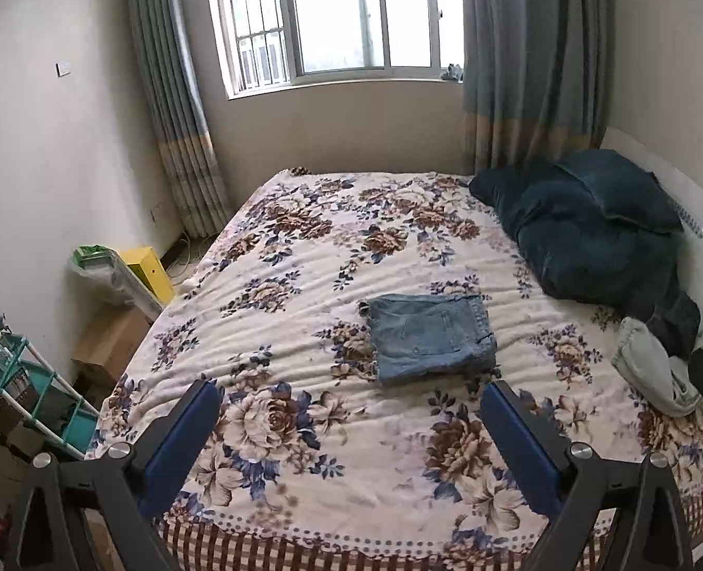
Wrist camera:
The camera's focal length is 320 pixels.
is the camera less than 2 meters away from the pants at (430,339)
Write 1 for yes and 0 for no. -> 1
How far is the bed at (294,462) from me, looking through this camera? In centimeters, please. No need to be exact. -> roughly 57 centimeters
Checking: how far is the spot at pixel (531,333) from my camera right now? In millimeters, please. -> roughly 769 millimeters
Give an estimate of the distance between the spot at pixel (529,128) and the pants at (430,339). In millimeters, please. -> roughly 1361 millimeters
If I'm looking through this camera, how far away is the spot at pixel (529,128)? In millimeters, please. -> roughly 1347 millimeters
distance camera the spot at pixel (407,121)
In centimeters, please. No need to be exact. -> roughly 152 centimeters
